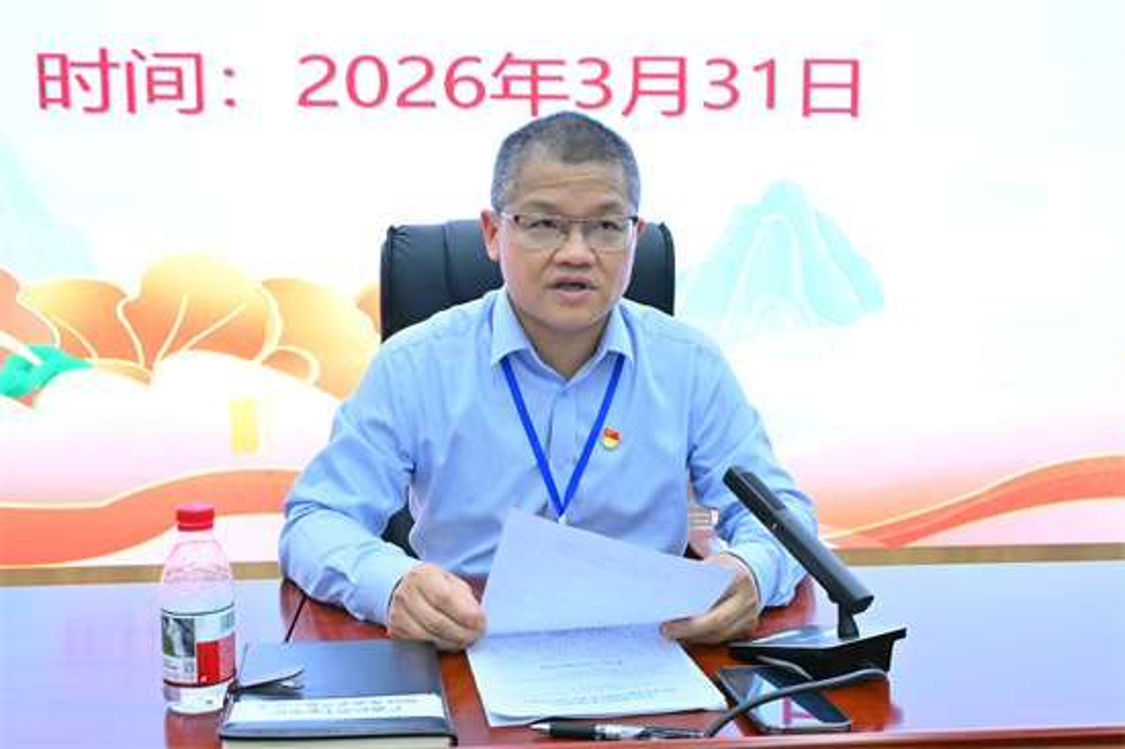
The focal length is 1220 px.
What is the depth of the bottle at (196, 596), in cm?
104.6
